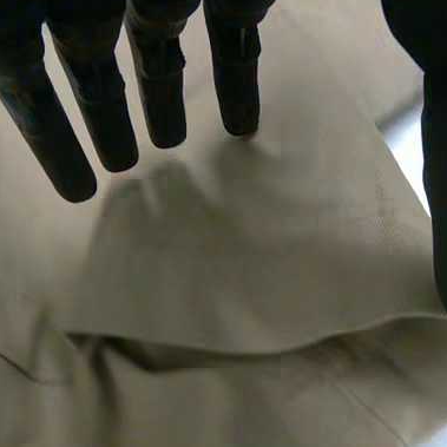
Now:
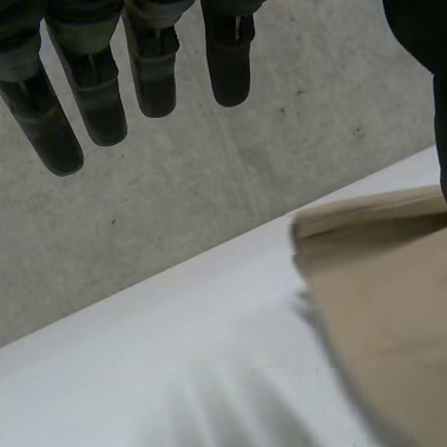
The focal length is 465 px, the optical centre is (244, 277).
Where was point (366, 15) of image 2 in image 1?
out of view
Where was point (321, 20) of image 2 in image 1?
out of view
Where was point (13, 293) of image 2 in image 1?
out of view
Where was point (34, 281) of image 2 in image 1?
out of view
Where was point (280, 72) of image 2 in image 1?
out of view
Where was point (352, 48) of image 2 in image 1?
out of view
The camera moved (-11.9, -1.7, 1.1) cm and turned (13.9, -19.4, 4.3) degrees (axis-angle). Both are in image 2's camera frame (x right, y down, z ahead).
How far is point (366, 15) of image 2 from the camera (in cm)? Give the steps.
Match in image 1: out of view, so can't triangulate
Depth by eye ≈ 79.9 cm
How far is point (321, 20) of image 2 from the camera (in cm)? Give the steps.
Match in image 1: out of view, so can't triangulate
Depth by eye ≈ 77.4 cm
